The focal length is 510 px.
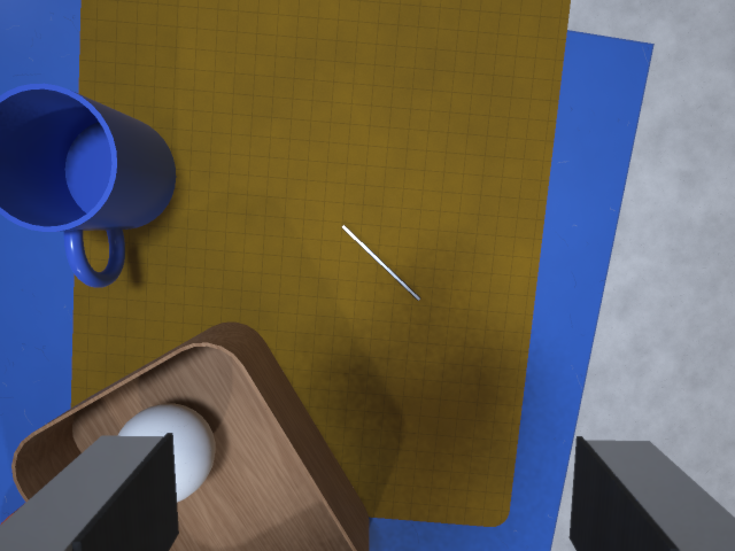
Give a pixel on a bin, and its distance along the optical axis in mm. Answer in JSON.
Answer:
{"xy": [248, 447], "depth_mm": 389}

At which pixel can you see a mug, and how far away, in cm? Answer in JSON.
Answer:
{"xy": [77, 170], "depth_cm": 36.7}

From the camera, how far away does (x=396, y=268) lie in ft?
1.238

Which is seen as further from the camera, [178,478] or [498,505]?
[498,505]

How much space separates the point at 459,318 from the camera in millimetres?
381

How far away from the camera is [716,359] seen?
1.035 m

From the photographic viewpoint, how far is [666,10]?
96.5 centimetres

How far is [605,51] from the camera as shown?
364 mm

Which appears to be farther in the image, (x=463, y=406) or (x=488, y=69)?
(x=463, y=406)

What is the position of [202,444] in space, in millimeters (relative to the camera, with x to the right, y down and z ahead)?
(-110, 113, 343)

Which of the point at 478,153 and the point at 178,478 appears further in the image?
the point at 478,153

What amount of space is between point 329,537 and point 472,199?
11.00 inches

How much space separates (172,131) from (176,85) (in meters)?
0.032

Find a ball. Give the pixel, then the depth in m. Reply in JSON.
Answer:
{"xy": [186, 441], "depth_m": 0.334}

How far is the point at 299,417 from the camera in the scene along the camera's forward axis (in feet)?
1.195

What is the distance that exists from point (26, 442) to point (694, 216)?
1113mm

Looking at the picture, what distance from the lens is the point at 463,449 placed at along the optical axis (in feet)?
1.286

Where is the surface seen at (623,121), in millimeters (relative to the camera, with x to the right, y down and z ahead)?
(183, -111, 369)

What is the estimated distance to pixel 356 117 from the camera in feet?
1.201

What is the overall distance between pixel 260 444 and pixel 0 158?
0.831 ft
